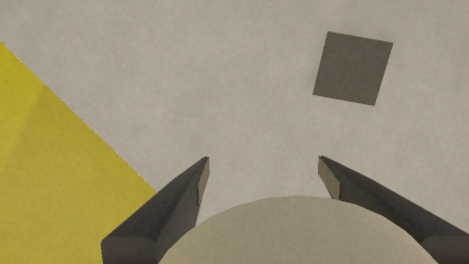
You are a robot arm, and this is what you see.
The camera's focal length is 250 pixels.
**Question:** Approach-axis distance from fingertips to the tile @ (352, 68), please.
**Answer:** 9.9 centimetres

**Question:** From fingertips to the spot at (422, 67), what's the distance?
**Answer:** 19.6 centimetres

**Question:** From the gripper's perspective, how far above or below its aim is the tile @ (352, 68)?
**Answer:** 5.7 centimetres up

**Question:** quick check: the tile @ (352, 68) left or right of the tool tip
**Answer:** Right

